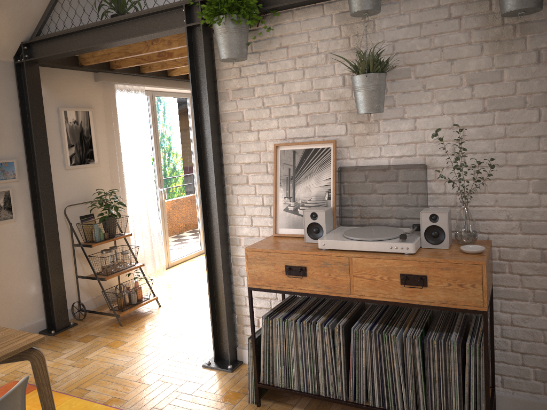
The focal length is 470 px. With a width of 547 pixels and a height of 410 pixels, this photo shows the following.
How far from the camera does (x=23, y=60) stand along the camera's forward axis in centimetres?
394

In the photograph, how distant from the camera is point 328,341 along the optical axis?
254cm

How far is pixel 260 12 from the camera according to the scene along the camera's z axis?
2896mm

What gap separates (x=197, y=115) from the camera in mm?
3236

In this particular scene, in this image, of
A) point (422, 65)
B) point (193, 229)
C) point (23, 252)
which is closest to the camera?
point (422, 65)

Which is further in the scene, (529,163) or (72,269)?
(72,269)

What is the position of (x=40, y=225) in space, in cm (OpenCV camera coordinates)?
(-205, 35, 418)

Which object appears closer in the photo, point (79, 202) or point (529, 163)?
point (529, 163)

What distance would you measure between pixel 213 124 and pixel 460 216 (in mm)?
1658

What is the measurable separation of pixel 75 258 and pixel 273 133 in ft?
8.20

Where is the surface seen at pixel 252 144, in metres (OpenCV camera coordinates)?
(-0.14, -0.27, 3.12)

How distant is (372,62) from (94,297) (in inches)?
146

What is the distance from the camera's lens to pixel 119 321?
4.22 metres

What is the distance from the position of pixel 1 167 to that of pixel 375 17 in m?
3.18

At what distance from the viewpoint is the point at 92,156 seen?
472cm

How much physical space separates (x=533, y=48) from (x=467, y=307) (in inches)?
51.2

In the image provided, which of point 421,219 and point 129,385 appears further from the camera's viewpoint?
point 129,385

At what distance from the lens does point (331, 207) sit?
2.75 meters

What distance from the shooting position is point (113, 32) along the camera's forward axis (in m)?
3.51

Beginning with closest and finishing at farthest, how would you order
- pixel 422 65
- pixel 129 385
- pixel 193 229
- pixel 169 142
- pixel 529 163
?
pixel 529 163 → pixel 422 65 → pixel 129 385 → pixel 169 142 → pixel 193 229

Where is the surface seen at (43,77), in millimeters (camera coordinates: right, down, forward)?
(-2083, -970, 4277)

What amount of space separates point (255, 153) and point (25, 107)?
227cm

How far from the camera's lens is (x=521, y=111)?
2.38 metres
